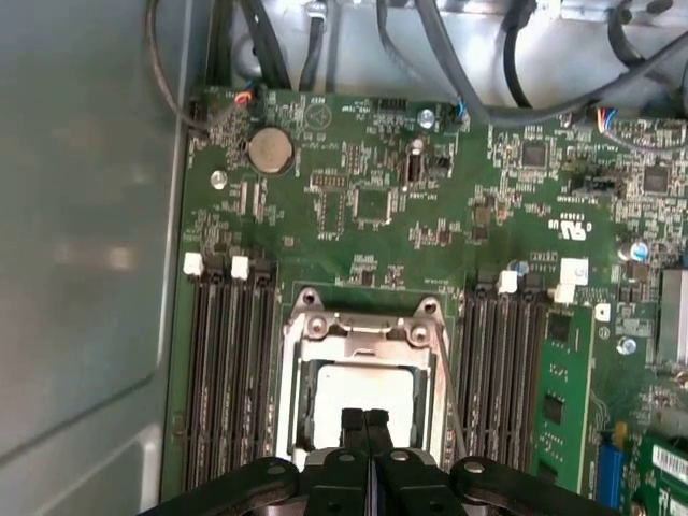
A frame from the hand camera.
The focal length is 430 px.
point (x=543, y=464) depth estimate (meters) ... 0.18
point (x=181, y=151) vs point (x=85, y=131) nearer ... point (x=85, y=131)
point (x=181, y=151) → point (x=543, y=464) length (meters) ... 0.21
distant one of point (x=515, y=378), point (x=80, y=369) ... point (x=515, y=378)
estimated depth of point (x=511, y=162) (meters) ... 0.20
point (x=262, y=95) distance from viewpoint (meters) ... 0.20
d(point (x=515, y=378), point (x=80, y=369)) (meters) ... 0.17
